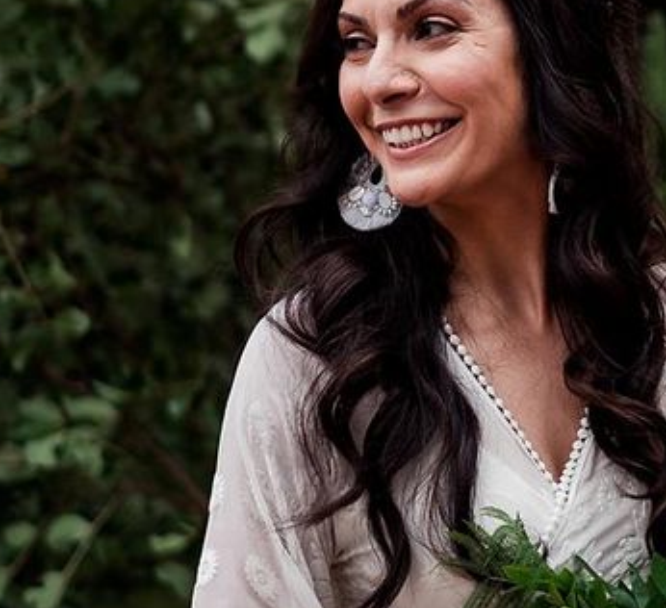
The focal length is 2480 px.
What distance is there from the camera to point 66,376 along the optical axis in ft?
12.4

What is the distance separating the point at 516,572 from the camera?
6.47ft

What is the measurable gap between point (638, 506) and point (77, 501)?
1792 millimetres

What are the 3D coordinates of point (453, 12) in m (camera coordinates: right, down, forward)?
(0.10, -0.25, 2.16)

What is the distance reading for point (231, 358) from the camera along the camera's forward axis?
4.07 m

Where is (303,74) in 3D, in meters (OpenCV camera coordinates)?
(-0.03, -0.22, 2.33)

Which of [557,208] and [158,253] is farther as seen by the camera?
[158,253]

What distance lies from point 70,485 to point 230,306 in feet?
1.46

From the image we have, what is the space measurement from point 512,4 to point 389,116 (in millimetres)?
153

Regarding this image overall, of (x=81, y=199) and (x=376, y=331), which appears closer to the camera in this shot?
(x=376, y=331)

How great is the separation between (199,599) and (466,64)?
1.68ft

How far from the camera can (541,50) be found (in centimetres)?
220

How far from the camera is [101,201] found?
157 inches

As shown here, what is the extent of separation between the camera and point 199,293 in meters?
4.02

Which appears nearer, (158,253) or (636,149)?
(636,149)

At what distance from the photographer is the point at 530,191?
2.28 metres

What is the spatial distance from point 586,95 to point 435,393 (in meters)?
0.31

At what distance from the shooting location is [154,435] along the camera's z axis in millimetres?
3808

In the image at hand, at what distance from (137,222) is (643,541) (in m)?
1.97

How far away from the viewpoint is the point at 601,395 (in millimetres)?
2204

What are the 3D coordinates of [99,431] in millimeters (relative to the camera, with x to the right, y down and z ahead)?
(-339, 186, 3616)
